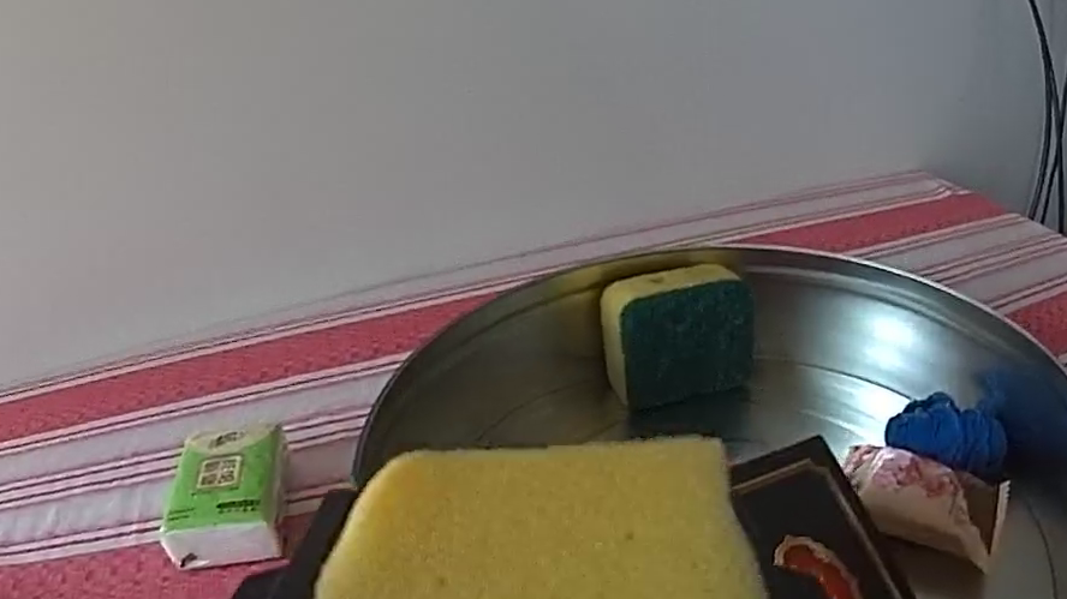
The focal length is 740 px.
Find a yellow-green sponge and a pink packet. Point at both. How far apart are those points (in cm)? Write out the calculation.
Yellow-green sponge: pixel (677, 335), depth: about 32.6 cm
Pink packet: pixel (923, 503), depth: about 24.1 cm
Difference in the image plane: about 10.0 cm
Depth difference = 32.6 - 24.1 = 8.5 cm
Distance = sqrt(difference in the image plane^2 + depth difference^2) = sqrt(10.0^2 + 8.5^2) = 13.1 cm
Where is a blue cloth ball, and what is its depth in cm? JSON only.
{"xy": [959, 431], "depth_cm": 26.6}
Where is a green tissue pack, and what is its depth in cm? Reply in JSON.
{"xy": [226, 497], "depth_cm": 27.7}
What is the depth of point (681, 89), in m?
0.500
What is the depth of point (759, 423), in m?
0.327
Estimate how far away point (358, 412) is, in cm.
36.4
